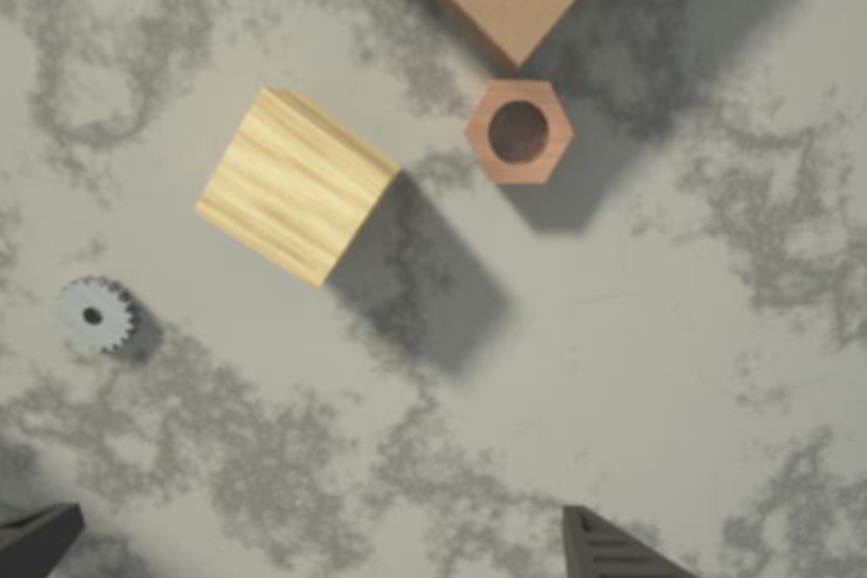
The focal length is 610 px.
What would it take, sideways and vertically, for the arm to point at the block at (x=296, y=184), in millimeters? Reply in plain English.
The offset is 26 millimeters to the left and 52 millimeters up.

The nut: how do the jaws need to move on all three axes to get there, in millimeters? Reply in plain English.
52 millimeters to the right, 66 millimeters up and 120 millimeters forward from the fingertips.

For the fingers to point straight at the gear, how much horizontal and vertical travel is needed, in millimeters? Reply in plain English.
About 121 millimeters to the left and 0 millimeters up.

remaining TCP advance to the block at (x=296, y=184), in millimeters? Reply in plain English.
91 millimeters more.

